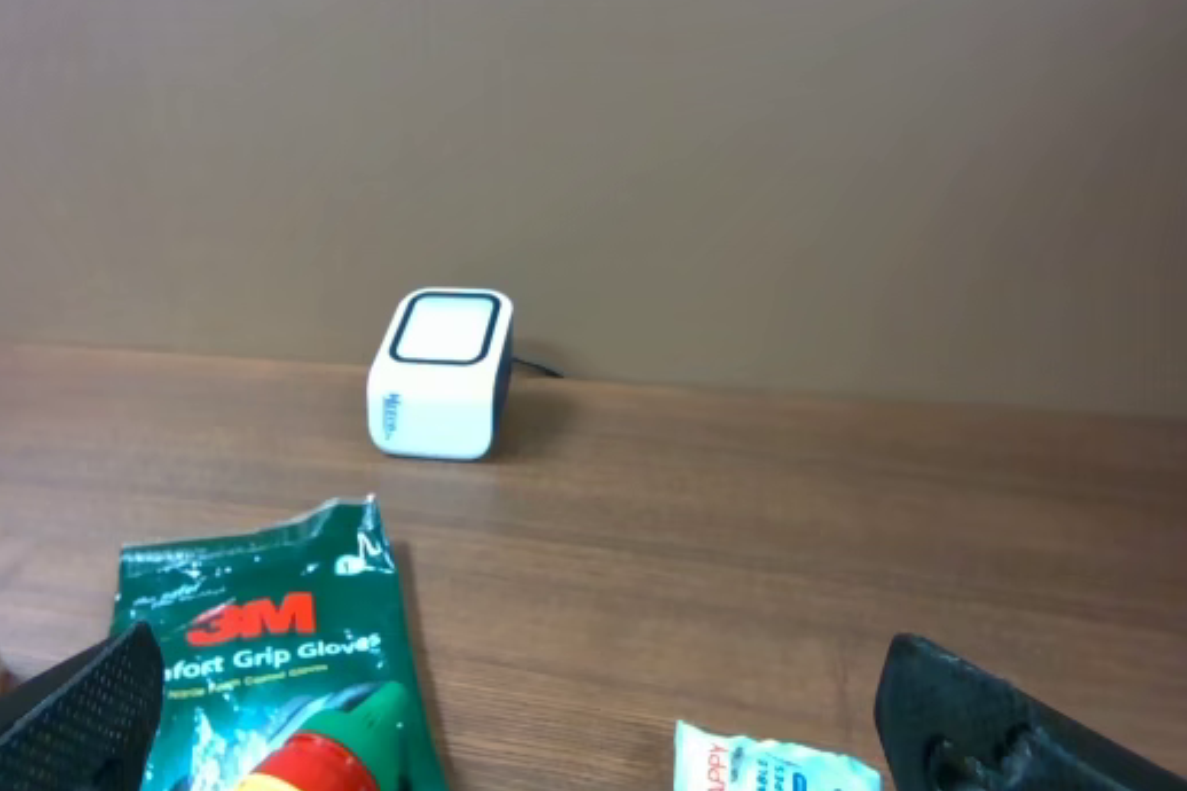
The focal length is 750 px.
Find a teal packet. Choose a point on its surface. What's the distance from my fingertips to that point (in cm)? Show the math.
Where the fingertips would meet: at (518, 669), depth: about 9.5 cm
Teal packet: at (739, 773), depth: about 25.1 cm
Ahead = object depth - fingertip depth = 25.1 - 9.5 = 15.6 cm
Right of the fingertips: about 7.5 cm
Down from the fingertips: about 9.4 cm
Straight-line distance = sqrt(ahead^2 + right^2 + down^2) = sqrt(15.6^2 + 7.5^2 + 9.4^2) = 19.7 cm
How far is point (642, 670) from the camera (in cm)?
34.1
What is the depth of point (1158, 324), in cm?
52.7
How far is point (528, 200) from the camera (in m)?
0.59
